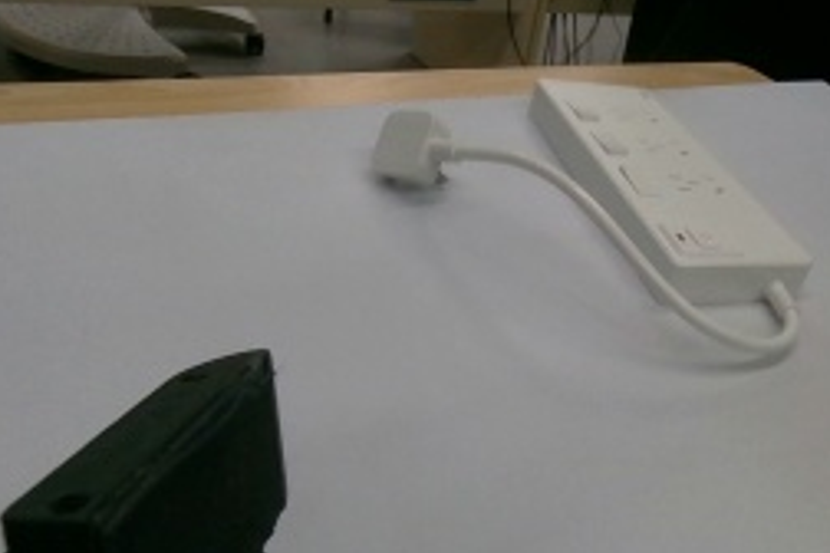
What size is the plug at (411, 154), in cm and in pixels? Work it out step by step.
True span ≈ 3.8 cm
Edges: (411, 113), (411, 185)
Span in the image = 185 - 113 = 72 px
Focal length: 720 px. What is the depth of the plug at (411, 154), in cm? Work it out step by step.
Distance from the camera = focal length × true span / span in the image = 720 × 3.8 / 72 = 38.0 cm
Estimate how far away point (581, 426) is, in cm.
28.0
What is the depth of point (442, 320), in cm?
31.2
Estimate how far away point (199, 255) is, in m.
0.31
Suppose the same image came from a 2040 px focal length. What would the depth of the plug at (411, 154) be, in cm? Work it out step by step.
Distance from the camera = focal length × true span / span in the image = 2040 × 3.8 / 72 = 107.7 cm
